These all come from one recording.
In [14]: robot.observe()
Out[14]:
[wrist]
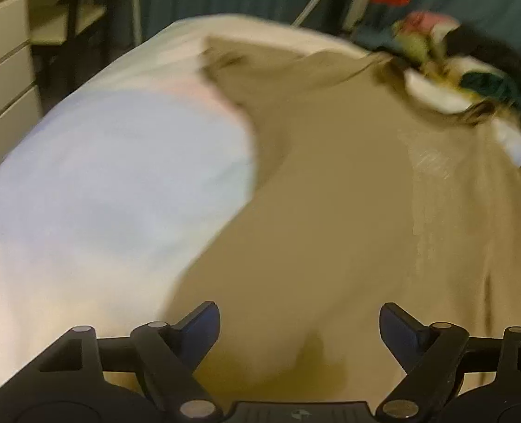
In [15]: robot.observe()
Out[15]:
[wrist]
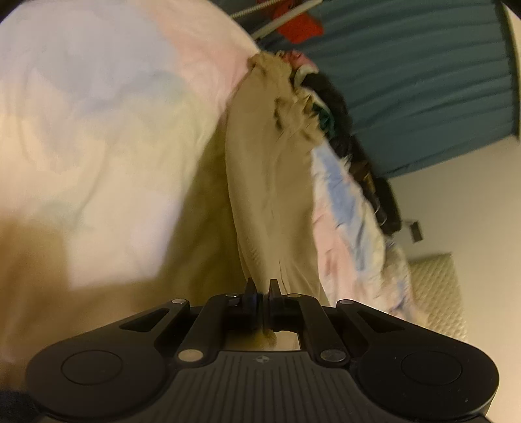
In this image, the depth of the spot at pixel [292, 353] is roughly 0.062 meters.
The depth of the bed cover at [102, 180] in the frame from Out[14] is 0.307 meters.
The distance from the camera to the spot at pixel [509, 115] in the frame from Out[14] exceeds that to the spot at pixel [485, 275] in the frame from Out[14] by 0.735 meters.
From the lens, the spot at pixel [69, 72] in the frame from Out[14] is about 1.066 meters away.
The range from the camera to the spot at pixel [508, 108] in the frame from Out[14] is 1.057 meters.
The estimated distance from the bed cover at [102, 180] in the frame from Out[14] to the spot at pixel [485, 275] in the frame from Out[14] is 0.400 meters.
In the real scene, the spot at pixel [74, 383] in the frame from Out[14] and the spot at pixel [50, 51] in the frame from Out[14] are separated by 1.330 meters, point to point.
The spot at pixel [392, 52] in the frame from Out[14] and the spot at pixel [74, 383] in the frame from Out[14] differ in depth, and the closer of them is the spot at pixel [74, 383] in the frame from Out[14].
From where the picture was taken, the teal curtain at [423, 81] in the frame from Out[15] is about 1.270 meters away.
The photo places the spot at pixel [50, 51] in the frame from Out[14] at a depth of 0.989 meters.
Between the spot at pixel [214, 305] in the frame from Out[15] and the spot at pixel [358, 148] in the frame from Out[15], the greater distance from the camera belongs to the spot at pixel [358, 148] in the frame from Out[15].
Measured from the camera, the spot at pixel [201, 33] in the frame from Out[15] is 0.372 meters away.
